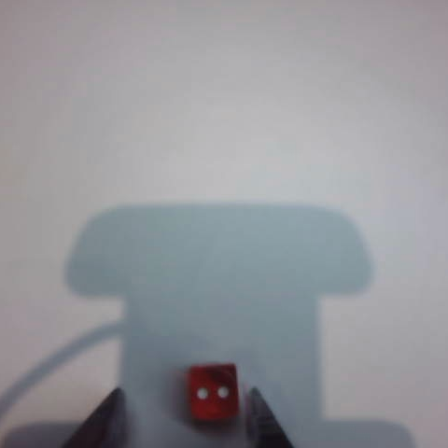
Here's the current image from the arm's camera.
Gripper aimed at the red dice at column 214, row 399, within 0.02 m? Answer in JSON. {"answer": true}
